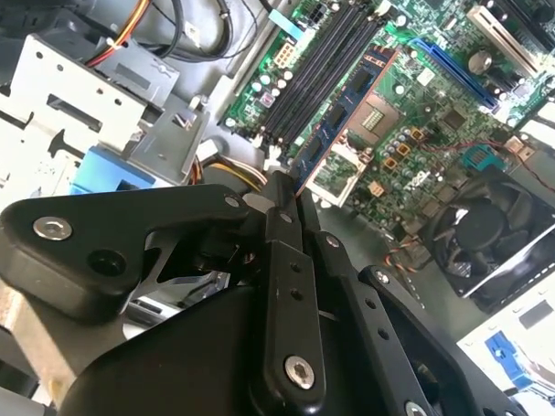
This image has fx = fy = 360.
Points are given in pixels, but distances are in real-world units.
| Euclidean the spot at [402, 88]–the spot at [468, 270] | 17 cm |
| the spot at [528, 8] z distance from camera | 30 cm |
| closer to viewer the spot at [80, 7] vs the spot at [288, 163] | the spot at [80, 7] |
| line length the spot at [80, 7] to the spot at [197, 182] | 16 cm |
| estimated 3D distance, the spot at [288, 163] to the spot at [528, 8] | 24 cm |
